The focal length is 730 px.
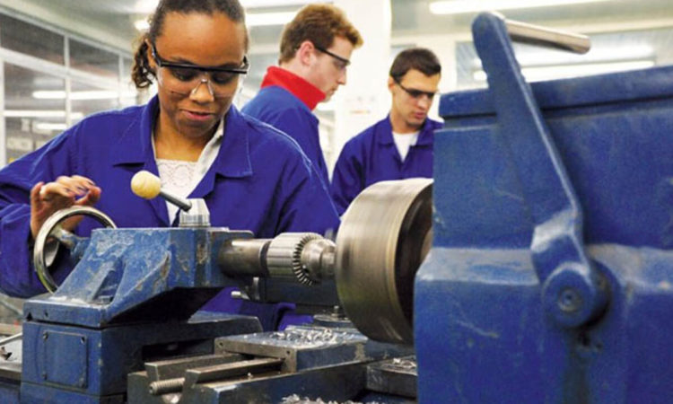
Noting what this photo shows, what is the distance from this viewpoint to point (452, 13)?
6.78 m

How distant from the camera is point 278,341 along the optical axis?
859 mm

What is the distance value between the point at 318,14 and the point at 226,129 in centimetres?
117

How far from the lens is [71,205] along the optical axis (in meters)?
1.16

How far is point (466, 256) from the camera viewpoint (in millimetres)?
561

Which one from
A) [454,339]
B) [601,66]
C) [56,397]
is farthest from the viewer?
[601,66]

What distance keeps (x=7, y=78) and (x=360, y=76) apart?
277cm

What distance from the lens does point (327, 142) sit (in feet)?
39.0

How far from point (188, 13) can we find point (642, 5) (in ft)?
20.4

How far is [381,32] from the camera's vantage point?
5105 millimetres

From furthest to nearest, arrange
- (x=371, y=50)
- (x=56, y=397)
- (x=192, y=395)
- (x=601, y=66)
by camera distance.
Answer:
(x=601, y=66)
(x=371, y=50)
(x=56, y=397)
(x=192, y=395)

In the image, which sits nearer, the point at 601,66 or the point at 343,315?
the point at 343,315

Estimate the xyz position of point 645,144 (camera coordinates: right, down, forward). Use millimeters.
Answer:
(208, -38, 493)

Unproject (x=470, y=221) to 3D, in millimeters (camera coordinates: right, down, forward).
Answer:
(103, 15, 562)

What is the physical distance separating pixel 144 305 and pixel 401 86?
83.7 inches

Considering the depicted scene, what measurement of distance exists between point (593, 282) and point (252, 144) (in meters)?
1.06

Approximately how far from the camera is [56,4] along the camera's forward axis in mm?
6117

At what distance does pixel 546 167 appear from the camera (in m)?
0.51

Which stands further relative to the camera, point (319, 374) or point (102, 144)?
point (102, 144)

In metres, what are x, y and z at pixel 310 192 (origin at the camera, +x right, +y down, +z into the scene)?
(-0.06, -0.02, 1.52)

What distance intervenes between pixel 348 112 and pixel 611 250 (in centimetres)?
456

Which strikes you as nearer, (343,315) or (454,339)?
(454,339)

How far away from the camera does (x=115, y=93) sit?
23.2 ft
